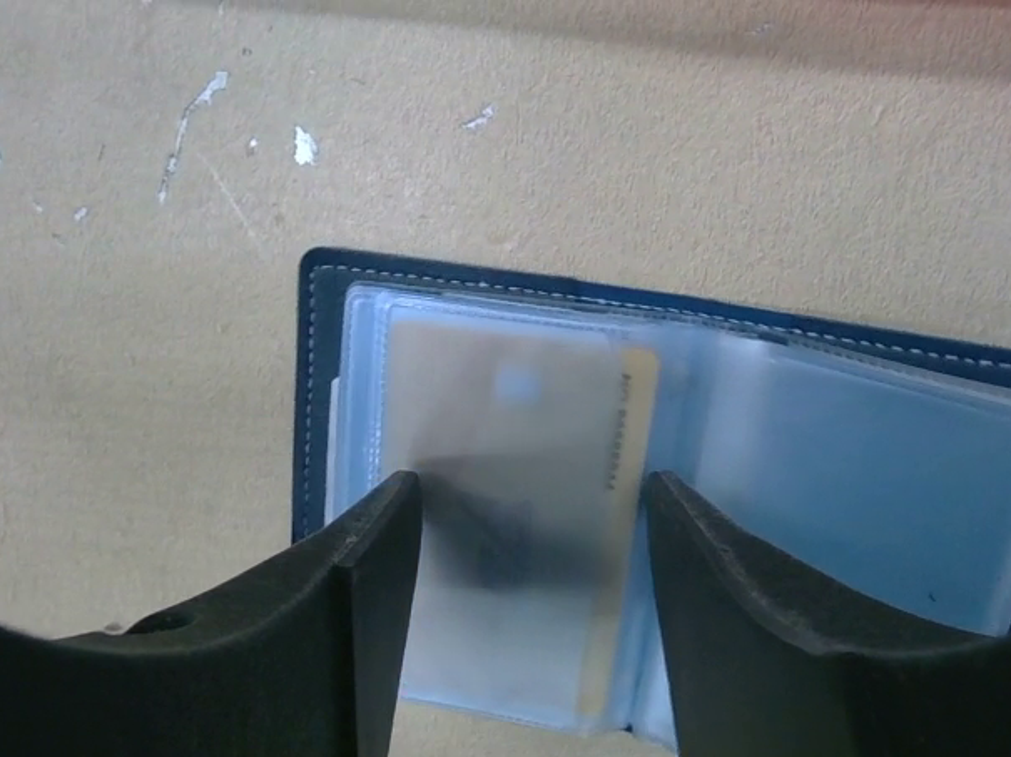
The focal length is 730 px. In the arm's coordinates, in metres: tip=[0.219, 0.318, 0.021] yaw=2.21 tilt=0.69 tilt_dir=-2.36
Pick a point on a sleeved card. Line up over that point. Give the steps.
Sleeved card: at (522, 410)
Spot straight below the gripper: (535, 482)
Gap right in the picture ≈ -0.002 m
Gap up in the picture ≈ 0.015 m
Picture right, in the arm's axes = (cos(yaw), sin(yaw)) = (cos(2.21), sin(2.21)) = (-0.597, 0.803)
Picture up, in the arm's axes = (-sin(yaw), cos(yaw)) = (-0.803, -0.597)
Move = gap right × picture right + gap up × picture up = -0.002 × (-0.597, 0.803) + 0.015 × (-0.803, -0.597) = (-0.011, -0.011) m
Goal = tip + move = (0.219, 0.318) + (-0.011, -0.011) = (0.208, 0.307) m
Distance to move = √((-0.011)² + (-0.011)²) = 0.016 m
Lined up to begin with (within 0.02 m)? 0.016 < 0.02, so yes
